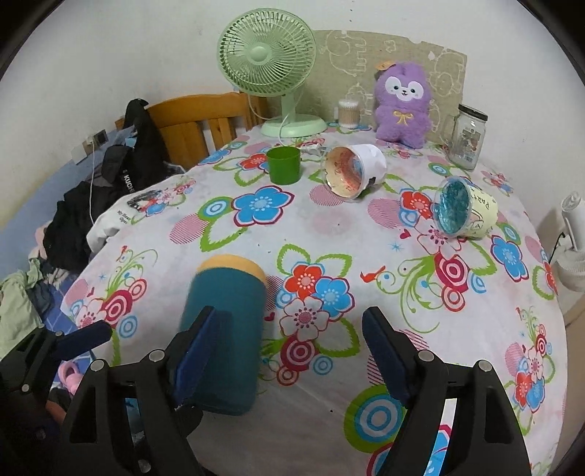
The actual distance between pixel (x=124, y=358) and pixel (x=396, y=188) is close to 414mm.
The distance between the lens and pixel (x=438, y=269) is 205mm.
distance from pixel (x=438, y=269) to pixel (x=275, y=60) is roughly 449mm
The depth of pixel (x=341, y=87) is 481mm.
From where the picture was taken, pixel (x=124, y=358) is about 160mm away.
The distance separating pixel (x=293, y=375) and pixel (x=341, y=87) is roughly 642mm.
